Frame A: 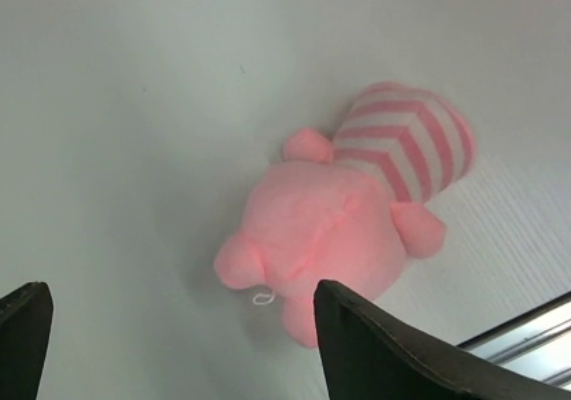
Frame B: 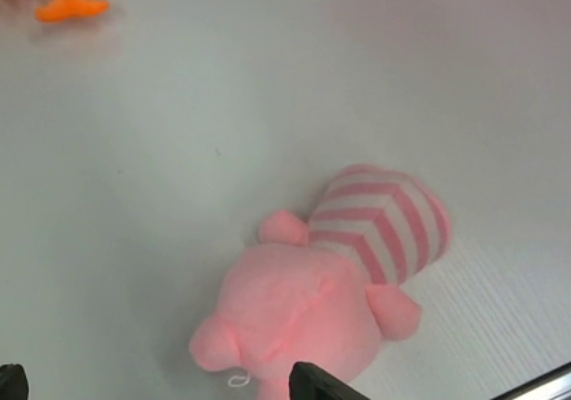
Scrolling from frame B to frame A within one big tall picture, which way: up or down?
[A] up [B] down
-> B
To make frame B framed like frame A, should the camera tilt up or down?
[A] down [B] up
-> A
